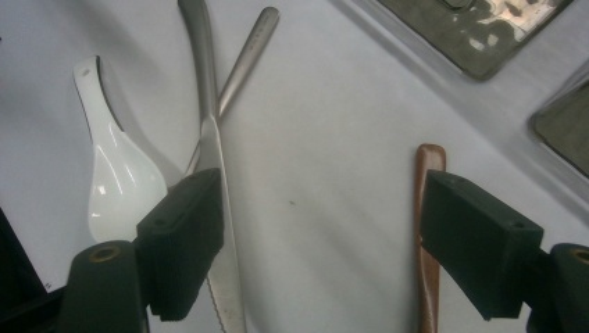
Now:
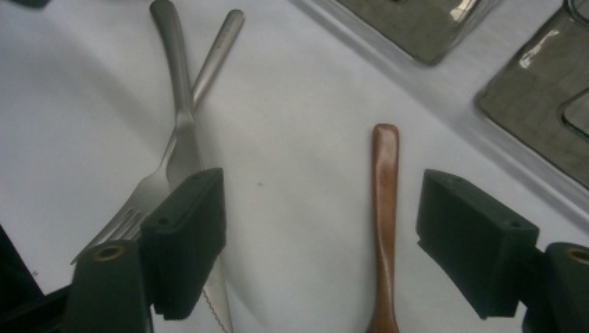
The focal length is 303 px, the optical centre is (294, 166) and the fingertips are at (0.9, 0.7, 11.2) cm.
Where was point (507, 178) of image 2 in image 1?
[562, 211]
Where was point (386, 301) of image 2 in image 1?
out of view
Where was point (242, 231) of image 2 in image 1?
[268, 252]
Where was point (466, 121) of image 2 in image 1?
[518, 145]
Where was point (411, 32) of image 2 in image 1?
[462, 43]
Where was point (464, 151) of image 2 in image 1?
[515, 179]
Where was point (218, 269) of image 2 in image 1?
[237, 289]
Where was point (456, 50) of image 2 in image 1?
[510, 65]
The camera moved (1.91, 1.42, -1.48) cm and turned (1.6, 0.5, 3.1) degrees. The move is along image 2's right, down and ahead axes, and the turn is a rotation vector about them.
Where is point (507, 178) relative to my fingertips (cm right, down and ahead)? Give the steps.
Same point in image 1: (562, 211)
Lens distortion: small
Corrected for the turn = (562, 211) rotated by (-1.6, -0.5, -3.1) degrees = (561, 205)
Parallax in x = 561 - 507 = 54 px
Pixels from centre = 561 - 294 = 267 px
Depth = (focal length * move right - pixels from centre * move ahead) / parallax = (303 * 1.91 - 267 * (-1.48)) / 54 = (578.73 - (-395.16)) / 54 = 973.89 / 54 = 18.0 cm
Right of the camera = (x - centre x) * depth / focal length = (507 - 294) * 18.0 / 303 = 12.7 cm
Down from the camera = (y - centre y) * depth / focal length = (178 - 166) * 18.0 / 303 = 0.7 cm
From the fingertips = (right, down, depth) - fingertips = (12.7, 0.7, 18.0) - (0.9, 0.7, 11.2) = (11.8, 0.0, 6.8) cm
Between the fingers? no
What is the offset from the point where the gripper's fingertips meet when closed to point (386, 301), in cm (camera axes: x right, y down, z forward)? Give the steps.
Same point in image 1: out of view, so can't triangulate
Estimated depth ~ 15.1 cm
Right of the camera = (x - centre x) * depth / focal length = (386 - 294) * 15.1 / 303 = 4.6 cm
Down from the camera = (y - centre y) * depth / focal length = (301 - 166) * 15.1 / 303 = 6.7 cm
From the fingertips = (right, down, depth) - fingertips = (4.6, 6.7, 15.1) - (0.9, 0.7, 11.2) = (3.7, 6.0, 3.9) cm
Between the fingers? no
